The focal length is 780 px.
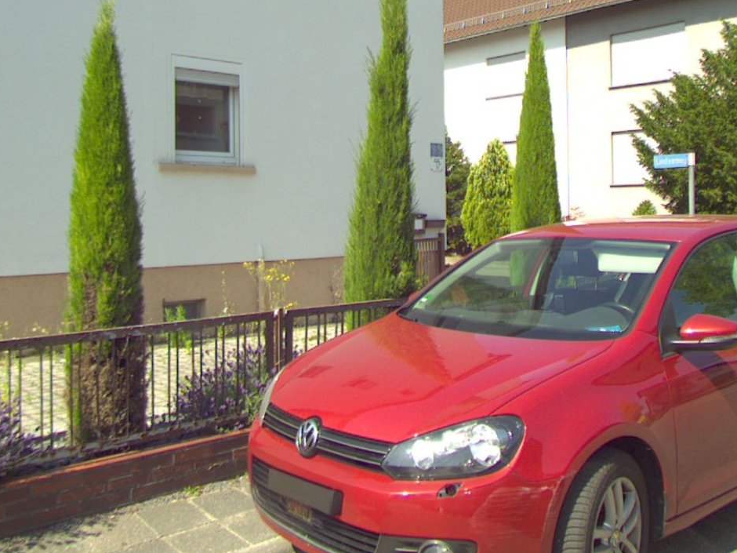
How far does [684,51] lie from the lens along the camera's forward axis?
2105 cm

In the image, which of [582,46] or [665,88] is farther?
[582,46]

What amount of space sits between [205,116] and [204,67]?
1176mm

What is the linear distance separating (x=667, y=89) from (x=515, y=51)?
5298 millimetres

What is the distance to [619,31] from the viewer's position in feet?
73.2

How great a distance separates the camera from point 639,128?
22.2 meters

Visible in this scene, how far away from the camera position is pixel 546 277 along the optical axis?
515 centimetres

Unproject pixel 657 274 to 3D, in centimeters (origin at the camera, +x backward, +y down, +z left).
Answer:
(-370, -2, -134)

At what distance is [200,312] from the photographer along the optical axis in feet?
30.4

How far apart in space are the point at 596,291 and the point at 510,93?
20.5 metres

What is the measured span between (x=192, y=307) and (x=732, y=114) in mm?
14201

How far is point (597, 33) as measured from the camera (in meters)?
22.7

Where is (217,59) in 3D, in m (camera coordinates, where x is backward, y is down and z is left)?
(-9.01, -2.49, 1.80)

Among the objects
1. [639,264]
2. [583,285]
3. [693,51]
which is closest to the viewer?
[639,264]

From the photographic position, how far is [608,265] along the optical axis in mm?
4148

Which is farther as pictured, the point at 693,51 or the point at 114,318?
the point at 693,51

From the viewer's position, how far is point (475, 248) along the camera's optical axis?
4703 mm

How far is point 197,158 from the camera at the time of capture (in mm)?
9085

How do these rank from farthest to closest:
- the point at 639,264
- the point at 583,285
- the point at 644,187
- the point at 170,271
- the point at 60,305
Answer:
1. the point at 644,187
2. the point at 170,271
3. the point at 60,305
4. the point at 583,285
5. the point at 639,264

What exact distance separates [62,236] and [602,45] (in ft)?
61.9

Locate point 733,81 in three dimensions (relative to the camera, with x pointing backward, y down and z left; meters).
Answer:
(-17.73, -4.25, -8.25)

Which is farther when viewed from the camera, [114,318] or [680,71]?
[680,71]

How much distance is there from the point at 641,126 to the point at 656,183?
3.47 m
